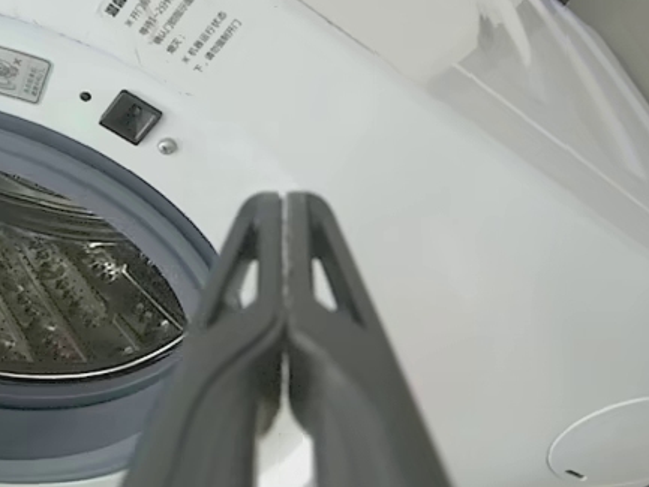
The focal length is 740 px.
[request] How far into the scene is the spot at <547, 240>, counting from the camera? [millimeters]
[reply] 374 mm
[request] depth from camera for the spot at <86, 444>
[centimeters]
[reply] 54.3 cm
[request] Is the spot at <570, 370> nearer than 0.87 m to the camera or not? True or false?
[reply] true
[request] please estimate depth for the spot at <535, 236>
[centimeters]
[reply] 37.2 cm
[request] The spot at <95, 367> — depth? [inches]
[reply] 24.2 in
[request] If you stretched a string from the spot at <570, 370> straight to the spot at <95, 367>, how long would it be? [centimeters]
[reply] 37.4 cm
